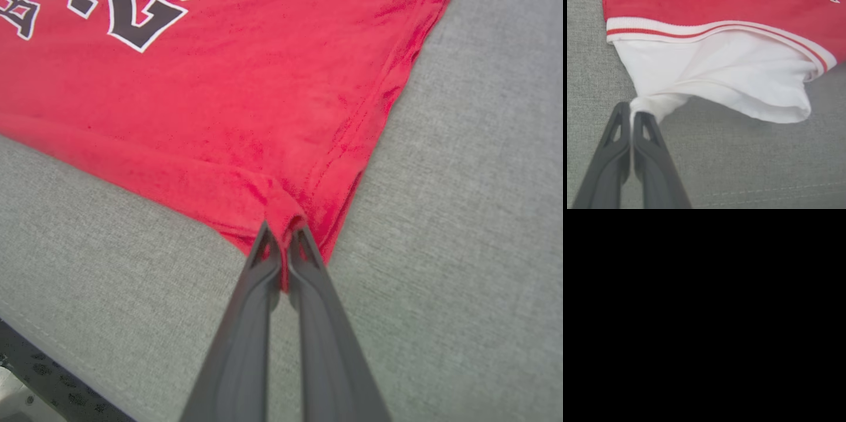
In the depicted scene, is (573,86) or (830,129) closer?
(573,86)

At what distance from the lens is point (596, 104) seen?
0.15 metres

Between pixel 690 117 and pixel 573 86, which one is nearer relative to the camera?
pixel 573 86

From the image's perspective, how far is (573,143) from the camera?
136 millimetres

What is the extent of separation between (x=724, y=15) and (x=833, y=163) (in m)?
0.14

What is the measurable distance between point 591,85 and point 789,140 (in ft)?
0.48

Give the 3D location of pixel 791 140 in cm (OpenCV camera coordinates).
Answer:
(6.0, 2.6, 20.1)

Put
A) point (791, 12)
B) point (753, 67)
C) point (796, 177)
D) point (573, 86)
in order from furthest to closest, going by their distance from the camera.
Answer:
point (791, 12) > point (796, 177) > point (753, 67) > point (573, 86)

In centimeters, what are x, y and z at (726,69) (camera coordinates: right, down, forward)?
(1.2, -2.2, 16.0)

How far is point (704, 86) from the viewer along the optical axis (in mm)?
145

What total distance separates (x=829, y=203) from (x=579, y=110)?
0.19m

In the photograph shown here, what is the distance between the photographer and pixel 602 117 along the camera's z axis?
147 millimetres

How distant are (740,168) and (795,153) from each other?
0.05 metres

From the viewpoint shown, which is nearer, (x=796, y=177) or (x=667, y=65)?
(x=667, y=65)

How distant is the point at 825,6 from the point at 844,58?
0.181 feet

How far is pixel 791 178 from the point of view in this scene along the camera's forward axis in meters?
0.20

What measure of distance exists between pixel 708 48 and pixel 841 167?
0.446 feet

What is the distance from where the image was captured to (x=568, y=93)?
0.14 m

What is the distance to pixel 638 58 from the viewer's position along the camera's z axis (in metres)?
0.16

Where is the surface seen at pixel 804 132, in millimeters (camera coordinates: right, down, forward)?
(70, 21, 207)

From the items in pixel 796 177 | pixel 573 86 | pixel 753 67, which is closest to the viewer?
pixel 573 86

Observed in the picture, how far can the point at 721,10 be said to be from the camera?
0.664ft

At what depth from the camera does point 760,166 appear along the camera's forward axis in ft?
0.61
